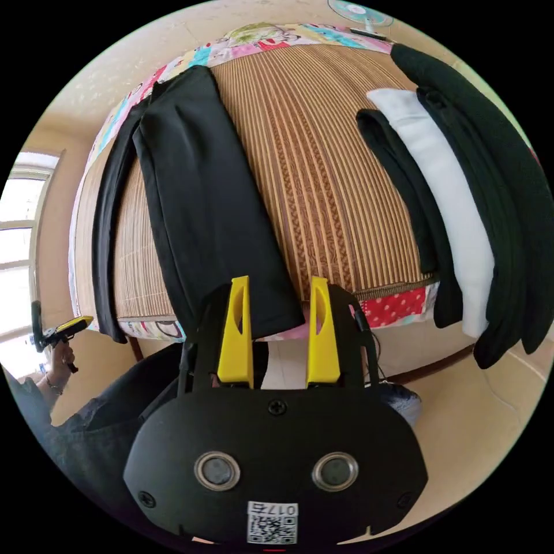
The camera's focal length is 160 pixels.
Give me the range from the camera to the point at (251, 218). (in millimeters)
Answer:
158 mm
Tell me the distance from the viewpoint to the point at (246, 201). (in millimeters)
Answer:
158 mm
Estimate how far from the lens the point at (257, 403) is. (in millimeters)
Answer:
45 mm
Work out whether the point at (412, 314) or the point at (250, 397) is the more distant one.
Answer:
The point at (412, 314)
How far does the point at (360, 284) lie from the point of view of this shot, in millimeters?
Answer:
155 mm
